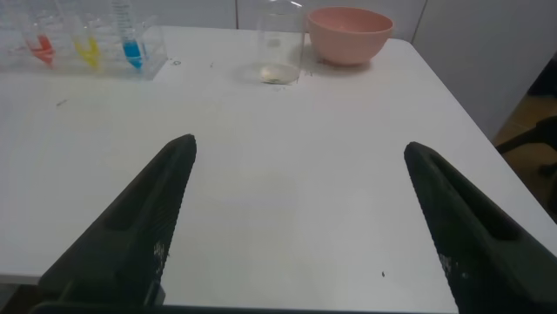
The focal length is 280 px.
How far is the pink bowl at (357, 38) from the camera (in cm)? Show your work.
Actual size ≈ 13.0 cm
Edge pixels: (310, 36), (390, 36)
Size in the image = 390 - 310 = 80 px
Distance = focal length × actual size / size in the image = 280 × 13.0 / 80 = 45.5 cm
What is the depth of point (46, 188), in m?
0.280
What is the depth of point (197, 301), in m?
0.209
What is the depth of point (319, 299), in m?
0.213
